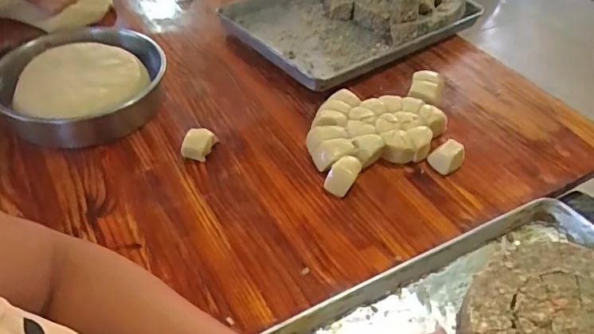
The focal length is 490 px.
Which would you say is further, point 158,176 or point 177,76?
point 177,76

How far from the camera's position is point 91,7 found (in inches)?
48.28

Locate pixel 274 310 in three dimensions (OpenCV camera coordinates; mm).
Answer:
(-32, 203, 693)

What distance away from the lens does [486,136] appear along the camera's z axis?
0.96 metres

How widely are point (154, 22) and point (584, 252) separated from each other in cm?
107.2

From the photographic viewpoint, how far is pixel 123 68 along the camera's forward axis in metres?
0.99

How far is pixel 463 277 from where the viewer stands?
2.556 ft

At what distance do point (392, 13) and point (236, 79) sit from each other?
1.477 ft

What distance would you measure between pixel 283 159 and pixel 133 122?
0.31m

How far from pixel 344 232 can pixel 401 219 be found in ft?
0.34

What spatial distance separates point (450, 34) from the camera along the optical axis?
52.01 inches

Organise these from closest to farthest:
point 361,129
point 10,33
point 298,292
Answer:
point 298,292 → point 361,129 → point 10,33

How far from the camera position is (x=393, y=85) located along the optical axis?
1.07 m

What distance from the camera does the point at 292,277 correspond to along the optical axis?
73.0cm

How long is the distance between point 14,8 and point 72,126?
0.48 meters

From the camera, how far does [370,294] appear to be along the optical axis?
2.357 feet

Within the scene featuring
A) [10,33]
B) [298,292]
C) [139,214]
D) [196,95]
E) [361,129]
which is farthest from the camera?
[10,33]

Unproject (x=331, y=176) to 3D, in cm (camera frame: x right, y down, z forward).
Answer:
(6.0, 1.7, 84.7)

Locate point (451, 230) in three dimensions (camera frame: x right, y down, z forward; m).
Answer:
(0.254, 0.105, 0.809)

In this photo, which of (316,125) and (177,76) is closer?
(316,125)

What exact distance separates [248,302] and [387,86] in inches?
23.47

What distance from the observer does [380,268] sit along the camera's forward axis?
73.8 centimetres
